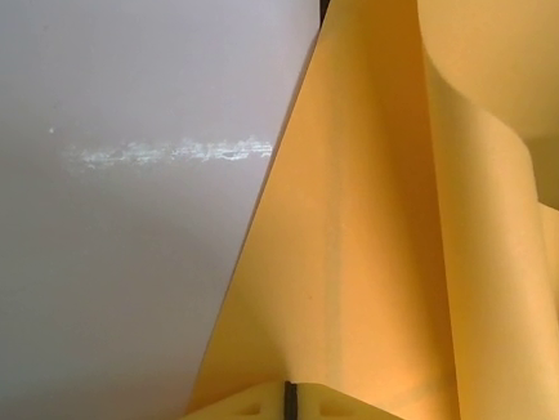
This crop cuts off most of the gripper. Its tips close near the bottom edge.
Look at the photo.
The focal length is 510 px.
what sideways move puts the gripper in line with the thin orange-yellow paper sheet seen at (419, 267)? 27 millimeters right.
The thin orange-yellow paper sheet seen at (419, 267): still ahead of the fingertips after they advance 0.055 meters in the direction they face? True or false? False.
